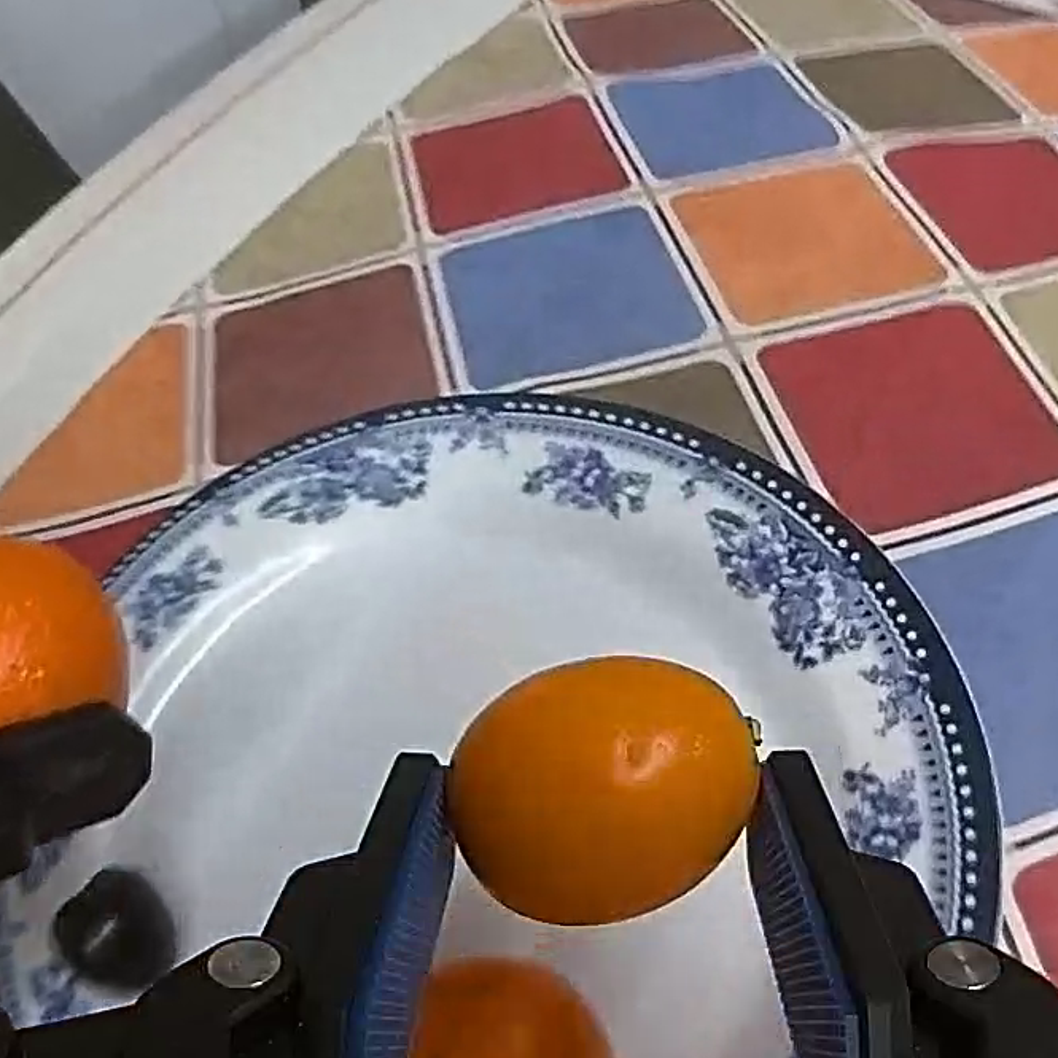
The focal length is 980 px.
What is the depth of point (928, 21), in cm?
36.1
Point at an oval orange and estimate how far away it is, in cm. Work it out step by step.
Position in the image: (599, 788)
Opposite edges: (457, 837), (752, 739)
Span in pixels = sqrt((752 - 457)**2 + (837 - 739)**2) = 311 px
Real span ~ 3.7 cm
Distance = focal length * real span / span in pixels = 980 * 3.7 / 311 = 11.7 cm
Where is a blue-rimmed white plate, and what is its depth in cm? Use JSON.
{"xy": [325, 616], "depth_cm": 22.0}
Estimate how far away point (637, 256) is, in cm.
28.6
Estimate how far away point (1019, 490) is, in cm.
22.3
